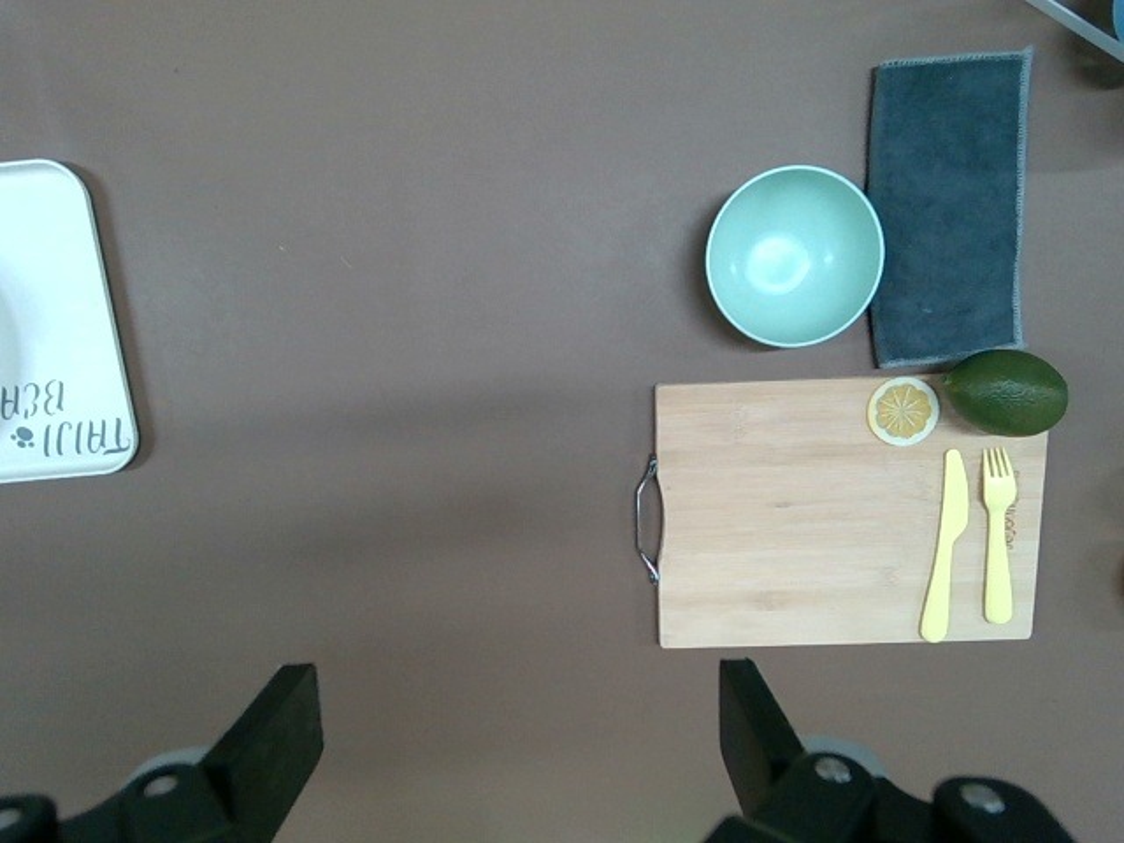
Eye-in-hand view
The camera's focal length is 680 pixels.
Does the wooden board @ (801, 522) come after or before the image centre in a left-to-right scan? After.
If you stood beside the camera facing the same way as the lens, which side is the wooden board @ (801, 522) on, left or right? Right.
